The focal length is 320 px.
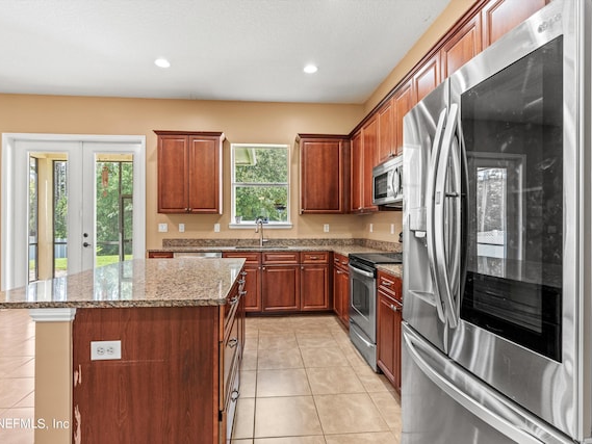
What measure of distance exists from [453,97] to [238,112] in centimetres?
407

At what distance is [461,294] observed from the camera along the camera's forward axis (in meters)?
1.08

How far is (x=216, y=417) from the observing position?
1.35 metres

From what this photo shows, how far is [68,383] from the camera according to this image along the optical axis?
1282 millimetres

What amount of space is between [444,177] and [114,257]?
478 cm

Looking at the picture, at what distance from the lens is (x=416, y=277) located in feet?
4.63

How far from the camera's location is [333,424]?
2003mm

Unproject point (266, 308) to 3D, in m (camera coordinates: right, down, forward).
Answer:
(-0.38, 1.13, 4.17)

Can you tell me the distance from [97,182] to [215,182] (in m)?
1.81

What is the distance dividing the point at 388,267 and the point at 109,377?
75.2 inches

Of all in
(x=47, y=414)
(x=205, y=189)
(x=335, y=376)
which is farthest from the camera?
(x=205, y=189)

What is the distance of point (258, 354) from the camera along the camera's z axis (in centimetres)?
302

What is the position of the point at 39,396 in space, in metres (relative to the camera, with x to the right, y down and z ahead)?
(-1.04, 0.70, 1.26)

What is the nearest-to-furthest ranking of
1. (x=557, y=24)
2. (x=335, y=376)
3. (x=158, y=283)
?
(x=557, y=24) → (x=158, y=283) → (x=335, y=376)

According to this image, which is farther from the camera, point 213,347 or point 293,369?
point 293,369

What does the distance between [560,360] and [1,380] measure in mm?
3482

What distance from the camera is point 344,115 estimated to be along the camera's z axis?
493 cm

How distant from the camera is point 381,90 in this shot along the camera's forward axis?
4.27 m

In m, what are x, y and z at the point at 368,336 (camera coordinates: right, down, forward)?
(0.63, 0.99, 2.80)

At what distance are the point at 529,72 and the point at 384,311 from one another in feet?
6.41

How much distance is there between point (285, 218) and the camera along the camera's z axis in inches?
191

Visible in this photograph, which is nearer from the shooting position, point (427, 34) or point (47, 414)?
point (47, 414)
